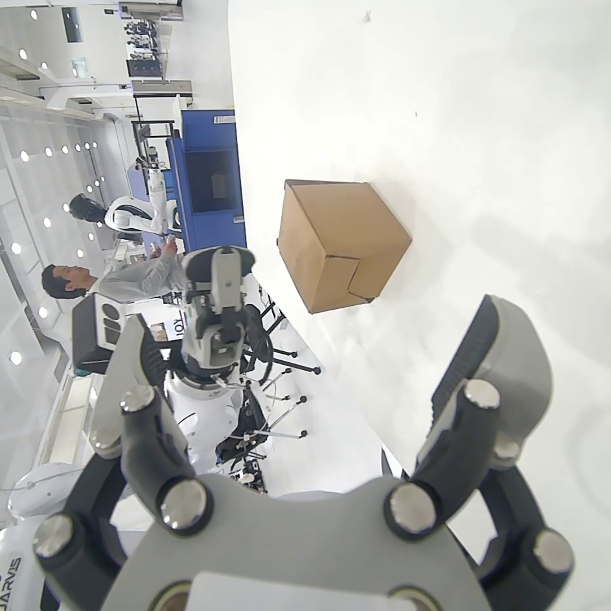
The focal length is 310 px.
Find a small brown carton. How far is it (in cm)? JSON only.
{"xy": [341, 243], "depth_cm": 24.6}
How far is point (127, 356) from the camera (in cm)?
9.6
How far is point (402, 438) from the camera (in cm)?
32.1
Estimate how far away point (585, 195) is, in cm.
14.6
